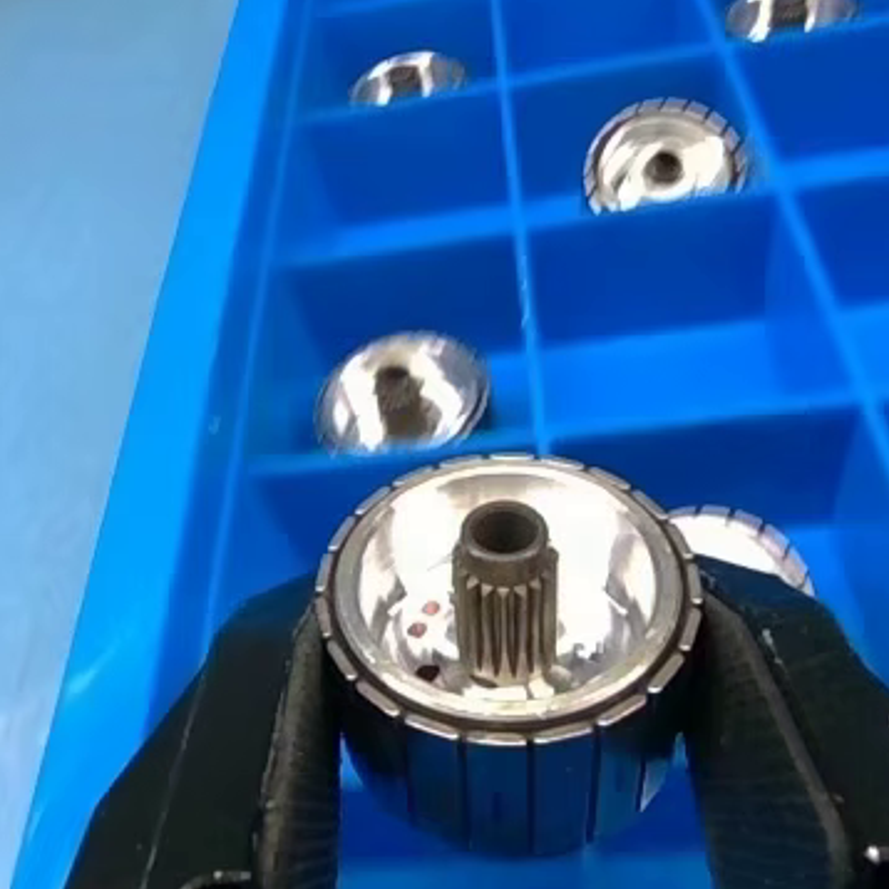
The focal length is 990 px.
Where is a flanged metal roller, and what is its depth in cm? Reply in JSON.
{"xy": [510, 631], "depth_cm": 8.5}
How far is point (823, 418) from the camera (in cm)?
15.2
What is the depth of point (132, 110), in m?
0.328
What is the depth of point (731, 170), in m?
0.204
